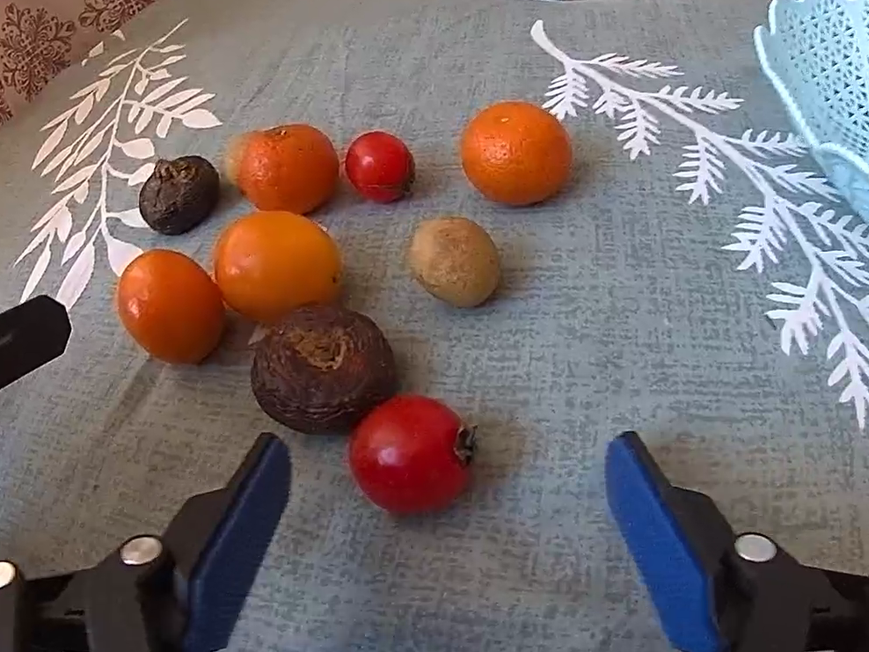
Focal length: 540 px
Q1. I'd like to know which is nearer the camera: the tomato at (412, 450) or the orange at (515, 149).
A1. the tomato

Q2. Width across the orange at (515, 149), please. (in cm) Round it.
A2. 4 centimeters

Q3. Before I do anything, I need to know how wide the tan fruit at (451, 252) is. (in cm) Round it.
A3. 3 centimeters

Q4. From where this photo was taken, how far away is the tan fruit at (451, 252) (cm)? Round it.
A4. 15 centimeters

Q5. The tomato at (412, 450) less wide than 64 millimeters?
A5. yes

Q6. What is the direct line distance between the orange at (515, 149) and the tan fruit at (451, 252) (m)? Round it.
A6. 0.05 meters

